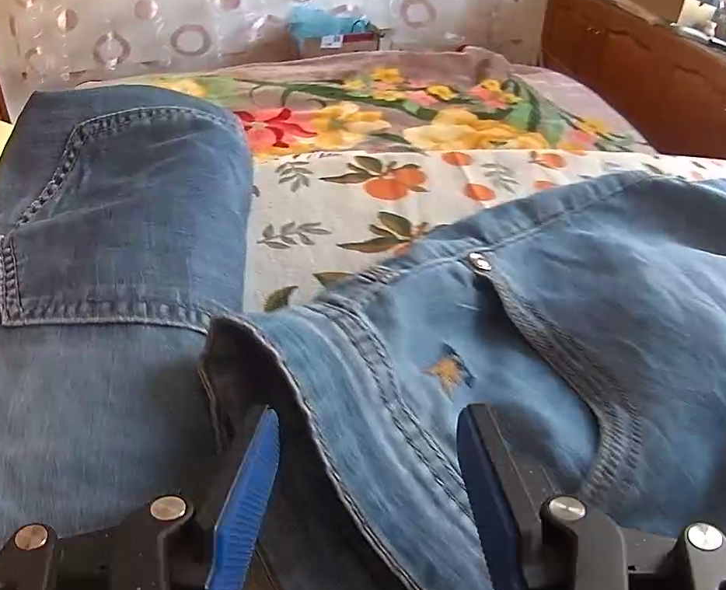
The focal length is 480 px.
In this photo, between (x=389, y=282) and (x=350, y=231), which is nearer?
(x=389, y=282)

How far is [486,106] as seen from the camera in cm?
104.8

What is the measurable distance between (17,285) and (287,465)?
0.373 ft

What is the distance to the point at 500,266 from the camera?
207 mm

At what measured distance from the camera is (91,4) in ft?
4.429

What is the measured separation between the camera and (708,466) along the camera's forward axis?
0.434 ft

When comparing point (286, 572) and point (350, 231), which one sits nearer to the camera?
point (286, 572)

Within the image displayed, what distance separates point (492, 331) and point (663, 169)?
28.3 cm

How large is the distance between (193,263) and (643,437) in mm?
170

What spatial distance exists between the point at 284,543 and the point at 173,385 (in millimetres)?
54

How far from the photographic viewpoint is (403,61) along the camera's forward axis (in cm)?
120.0

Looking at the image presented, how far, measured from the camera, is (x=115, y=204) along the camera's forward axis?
0.167m

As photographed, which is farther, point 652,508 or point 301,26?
point 301,26

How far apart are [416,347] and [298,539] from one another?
0.077m

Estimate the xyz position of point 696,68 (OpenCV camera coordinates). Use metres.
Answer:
(1.108, -0.762, 1.171)

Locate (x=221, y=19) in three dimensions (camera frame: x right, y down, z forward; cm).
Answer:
(-55.0, -107.1, 158.2)

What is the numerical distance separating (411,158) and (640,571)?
29.4cm

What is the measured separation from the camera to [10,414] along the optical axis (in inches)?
4.03

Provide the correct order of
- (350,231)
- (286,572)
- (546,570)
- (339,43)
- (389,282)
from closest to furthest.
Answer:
(546,570), (286,572), (389,282), (350,231), (339,43)

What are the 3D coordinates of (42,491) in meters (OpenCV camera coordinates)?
(-0.080, 0.048, 0.091)

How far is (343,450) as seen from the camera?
12.2 centimetres

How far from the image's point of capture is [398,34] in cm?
178.8

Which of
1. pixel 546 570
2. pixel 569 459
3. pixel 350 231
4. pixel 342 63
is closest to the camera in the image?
pixel 546 570
